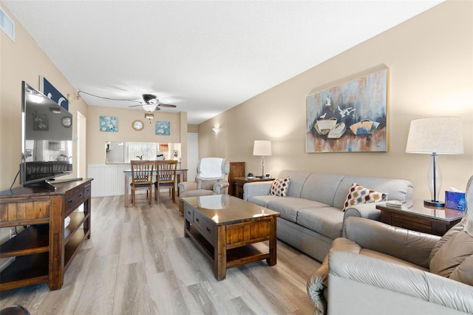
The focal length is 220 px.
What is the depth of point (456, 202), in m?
1.70
